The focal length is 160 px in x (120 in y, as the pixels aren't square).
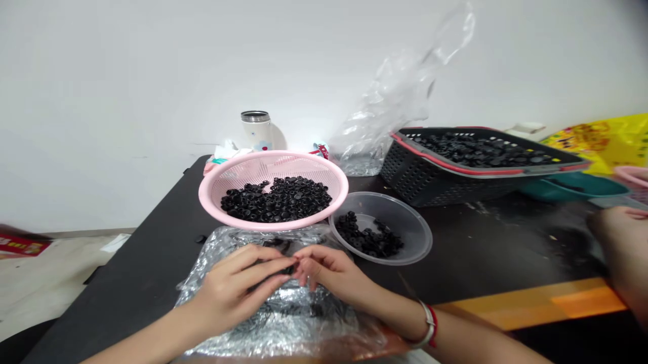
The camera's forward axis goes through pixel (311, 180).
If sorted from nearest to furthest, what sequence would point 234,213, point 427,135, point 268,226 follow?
point 268,226, point 234,213, point 427,135

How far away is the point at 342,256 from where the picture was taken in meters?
0.209

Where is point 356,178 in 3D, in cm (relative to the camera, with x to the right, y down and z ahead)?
(14.1, -1.0, 50.4)

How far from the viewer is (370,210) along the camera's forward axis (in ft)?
1.260

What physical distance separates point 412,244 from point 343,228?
0.391ft

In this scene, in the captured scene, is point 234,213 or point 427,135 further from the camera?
point 427,135

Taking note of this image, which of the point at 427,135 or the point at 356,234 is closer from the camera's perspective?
the point at 356,234

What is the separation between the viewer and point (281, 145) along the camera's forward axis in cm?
55.8

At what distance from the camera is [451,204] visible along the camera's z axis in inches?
16.29

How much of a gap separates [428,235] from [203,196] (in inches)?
15.30

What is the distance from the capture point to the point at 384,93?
339mm

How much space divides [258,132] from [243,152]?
0.301 feet

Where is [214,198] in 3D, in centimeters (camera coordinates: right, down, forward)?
(-18.5, 4.5, 30.2)

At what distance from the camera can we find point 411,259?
0.227m

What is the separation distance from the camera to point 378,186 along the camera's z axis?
0.478 metres

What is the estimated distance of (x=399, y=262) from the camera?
8.76 inches

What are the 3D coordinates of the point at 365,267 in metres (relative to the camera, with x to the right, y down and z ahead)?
(0.091, 0.196, 0.271)

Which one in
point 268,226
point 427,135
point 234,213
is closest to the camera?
point 268,226

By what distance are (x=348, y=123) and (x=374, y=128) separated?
3.98 inches

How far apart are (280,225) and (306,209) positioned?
0.364 ft

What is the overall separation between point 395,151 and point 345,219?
0.884ft

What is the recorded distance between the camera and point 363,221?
1.200 ft
